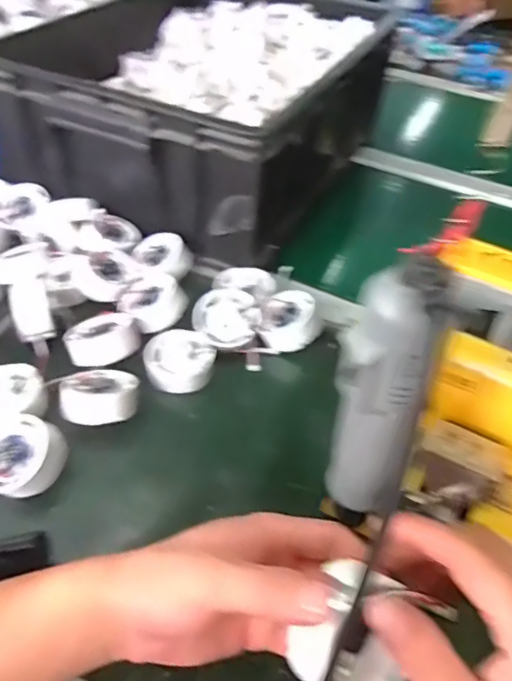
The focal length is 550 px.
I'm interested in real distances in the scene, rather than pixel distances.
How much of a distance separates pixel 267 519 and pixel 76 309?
33.4 cm

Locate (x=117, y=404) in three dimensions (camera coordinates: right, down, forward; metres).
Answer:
(-0.107, 0.049, 0.427)

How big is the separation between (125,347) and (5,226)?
0.251 metres

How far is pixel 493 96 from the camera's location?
995mm

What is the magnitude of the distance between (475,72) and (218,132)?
31.54 inches

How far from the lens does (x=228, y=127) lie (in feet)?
1.553

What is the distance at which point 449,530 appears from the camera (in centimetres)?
25.5

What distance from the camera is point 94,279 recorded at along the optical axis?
53.1 cm

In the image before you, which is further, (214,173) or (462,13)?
(462,13)

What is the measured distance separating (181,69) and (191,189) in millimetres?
217

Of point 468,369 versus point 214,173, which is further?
point 214,173

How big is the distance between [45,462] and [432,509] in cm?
26.0

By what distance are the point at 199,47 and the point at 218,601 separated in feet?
2.262

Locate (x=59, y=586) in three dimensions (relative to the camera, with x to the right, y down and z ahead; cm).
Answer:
(-9.9, 12.3, 28.0)

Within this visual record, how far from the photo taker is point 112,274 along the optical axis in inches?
21.25

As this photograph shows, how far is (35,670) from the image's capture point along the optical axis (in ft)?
0.911

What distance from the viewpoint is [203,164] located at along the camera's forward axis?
503 mm

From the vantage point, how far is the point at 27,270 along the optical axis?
546 millimetres

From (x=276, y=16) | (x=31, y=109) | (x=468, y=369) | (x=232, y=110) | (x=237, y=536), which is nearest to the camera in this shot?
(x=237, y=536)

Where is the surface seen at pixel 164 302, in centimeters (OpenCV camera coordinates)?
(-8.4, -3.5, 50.3)

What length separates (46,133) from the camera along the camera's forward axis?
22.26 inches

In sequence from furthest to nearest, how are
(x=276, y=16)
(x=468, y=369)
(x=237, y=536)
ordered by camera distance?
(x=276, y=16) > (x=468, y=369) > (x=237, y=536)

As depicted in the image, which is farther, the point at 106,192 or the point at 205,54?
the point at 205,54
